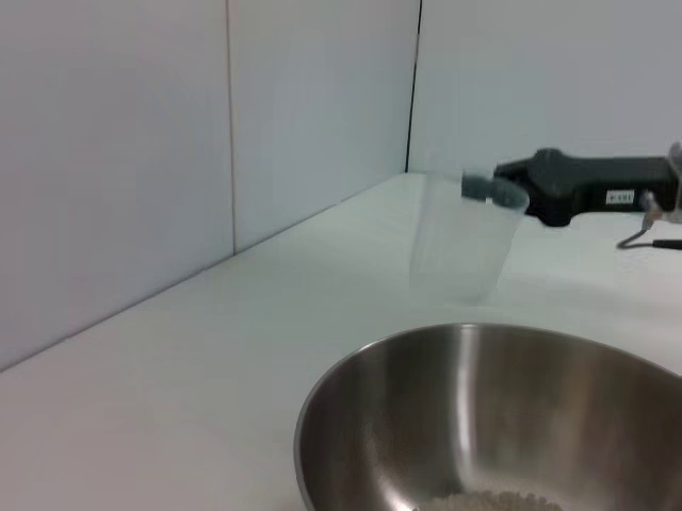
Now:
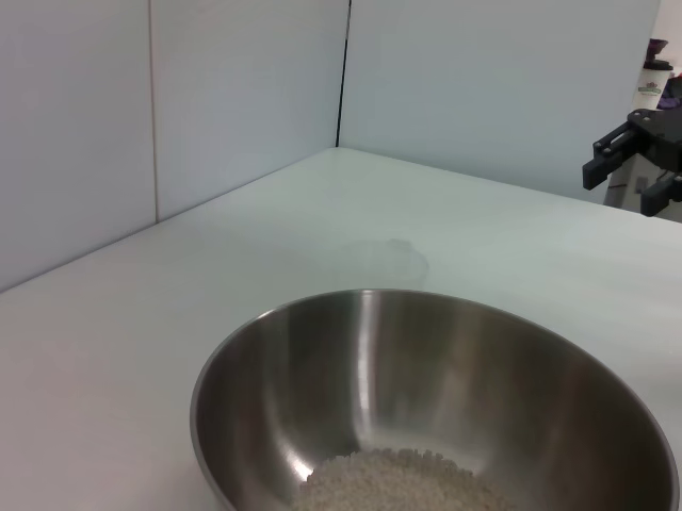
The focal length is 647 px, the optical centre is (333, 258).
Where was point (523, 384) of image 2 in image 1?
[640, 427]
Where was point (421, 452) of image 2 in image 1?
[523, 495]
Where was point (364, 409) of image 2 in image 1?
[465, 448]
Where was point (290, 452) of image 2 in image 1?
[389, 491]
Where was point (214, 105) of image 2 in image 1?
[292, 135]
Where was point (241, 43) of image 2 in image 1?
[319, 72]
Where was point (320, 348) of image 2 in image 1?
[417, 384]
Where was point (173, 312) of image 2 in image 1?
[257, 342]
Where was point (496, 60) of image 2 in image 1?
[575, 83]
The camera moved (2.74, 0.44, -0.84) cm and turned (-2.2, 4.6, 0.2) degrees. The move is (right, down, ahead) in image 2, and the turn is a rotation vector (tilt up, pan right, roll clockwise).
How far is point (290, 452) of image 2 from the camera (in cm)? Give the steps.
Same point in image 1: (389, 491)
Lens distortion: small
Corrected for the turn = (389, 491) rotated by (2.2, -4.6, -0.2) degrees = (337, 462)
Disparity in x = 337 − 290 = 47 px
Pixels from centre = 337 − 333 = 4 px
Depth = (focal length × move right − pixels from centre × move ahead) ÷ disparity = (647 × 2.74 − 4 × (-0.84)) ÷ 47 = (1772.78 − (-3.36)) ÷ 47 = 1776.14 ÷ 47 = 37.8 cm
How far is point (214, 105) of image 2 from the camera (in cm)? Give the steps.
Same point in image 1: (292, 135)
Lens distortion: small
Corrected for the turn = (292, 135) rotated by (2.2, -4.6, -0.2) degrees = (238, 108)
Disparity in x = 238 − 214 = 24 px
Pixels from centre = 238 − 333 = -95 px
Depth = (focal length × move right − pixels from centre × move ahead) ÷ disparity = (647 × 2.74 − (-95) × (-0.84)) ÷ 24 = (1772.78 − 79.8) ÷ 24 = 1692.98 ÷ 24 = 70.5 cm
